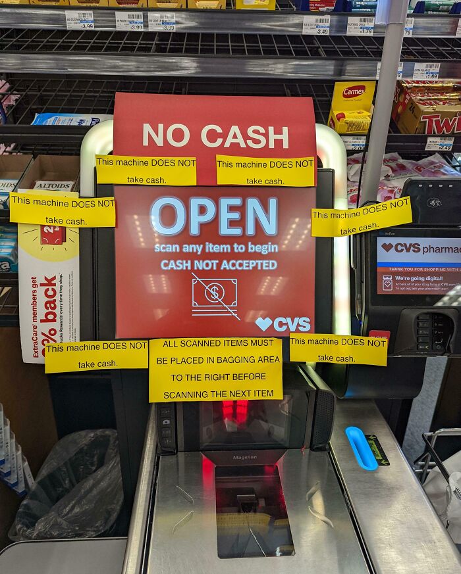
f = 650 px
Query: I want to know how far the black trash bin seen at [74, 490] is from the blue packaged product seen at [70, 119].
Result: 29.1 inches.
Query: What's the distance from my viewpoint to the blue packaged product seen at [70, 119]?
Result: 50.1 inches.
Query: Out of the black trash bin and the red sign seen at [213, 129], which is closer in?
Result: The red sign.
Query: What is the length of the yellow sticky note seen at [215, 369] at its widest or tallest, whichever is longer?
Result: 7.5 inches.
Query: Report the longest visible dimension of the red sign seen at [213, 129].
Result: 11.5 inches.
